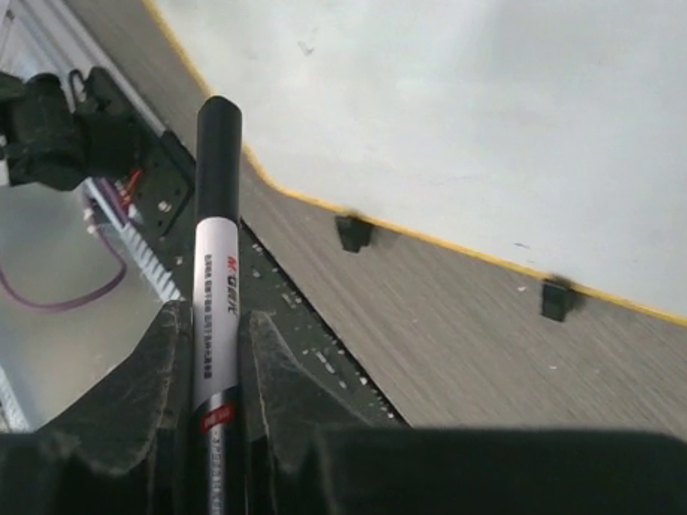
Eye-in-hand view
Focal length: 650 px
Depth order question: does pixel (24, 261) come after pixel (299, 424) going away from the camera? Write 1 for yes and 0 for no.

1

